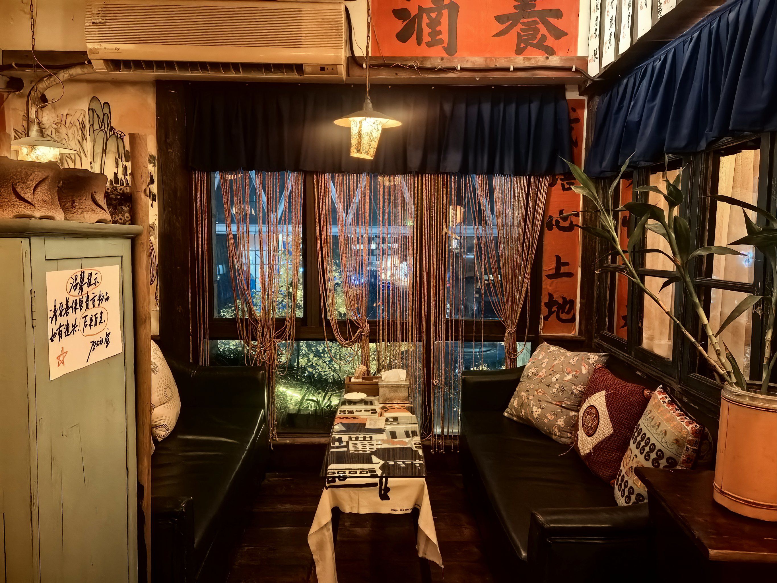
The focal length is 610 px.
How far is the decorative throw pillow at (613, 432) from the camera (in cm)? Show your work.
Edge pixels: (632, 383), (593, 473)
Physical span: about 42.6 cm
Apparent span = sqrt((632 - 593)^2 + (473 - 383)^2) = 98 px
Depth = focal length * physical span / apparent span = 610 * 42.6 / 98 = 265.2 cm
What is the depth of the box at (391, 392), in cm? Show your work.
Edge pixels: (378, 391), (408, 391)
Physical span: about 16.5 cm
Apparent span = 408 - 378 = 30 px
Depth = focal length * physical span / apparent span = 610 * 16.5 / 30 = 335.5 cm
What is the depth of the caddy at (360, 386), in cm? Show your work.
Edge pixels: (344, 385), (378, 386)
Physical span: about 19.2 cm
Apparent span = sqrt((378 - 344)^2 + (386 - 385)^2) = 34 px
Depth = focal length * physical span / apparent span = 610 * 19.2 / 34 = 344.5 cm
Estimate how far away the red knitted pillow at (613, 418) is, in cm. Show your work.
Edge pixels: (631, 383), (593, 473)
Physical span: about 42.6 cm
Apparent span = sqrt((631 - 593)^2 + (473 - 383)^2) = 98 px
Depth = focal length * physical span / apparent span = 610 * 42.6 / 98 = 265.2 cm
